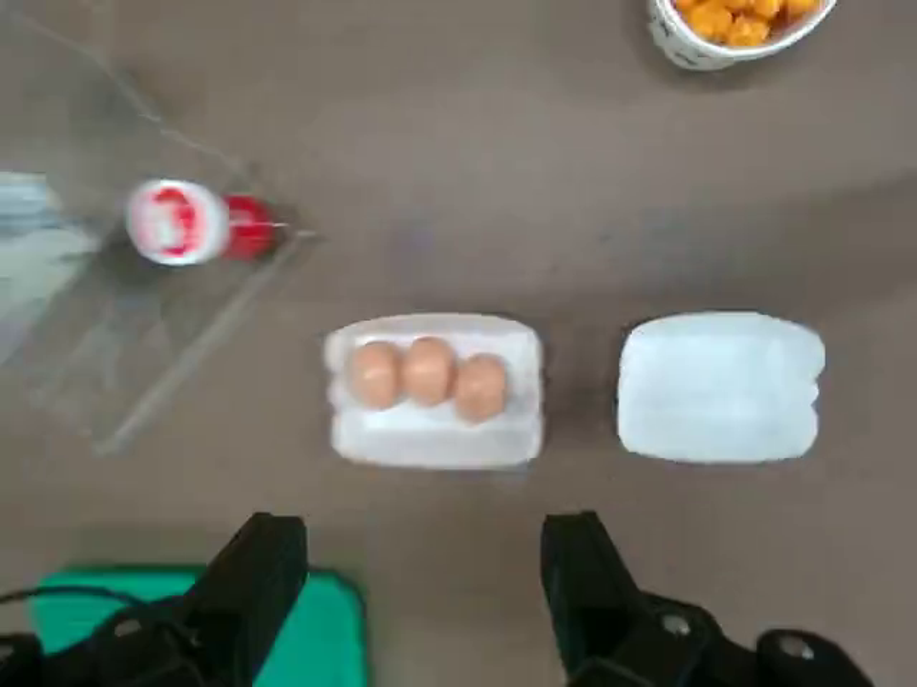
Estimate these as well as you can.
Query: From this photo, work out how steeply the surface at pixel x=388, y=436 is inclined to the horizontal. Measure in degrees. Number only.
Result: 24
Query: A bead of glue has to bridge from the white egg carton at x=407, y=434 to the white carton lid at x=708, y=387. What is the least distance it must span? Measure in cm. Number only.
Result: 6
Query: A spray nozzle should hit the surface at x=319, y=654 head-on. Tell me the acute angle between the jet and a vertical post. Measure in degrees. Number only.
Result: 5
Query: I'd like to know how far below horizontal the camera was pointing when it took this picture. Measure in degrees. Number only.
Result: 77
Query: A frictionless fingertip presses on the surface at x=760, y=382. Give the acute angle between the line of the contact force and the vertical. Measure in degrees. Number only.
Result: 8
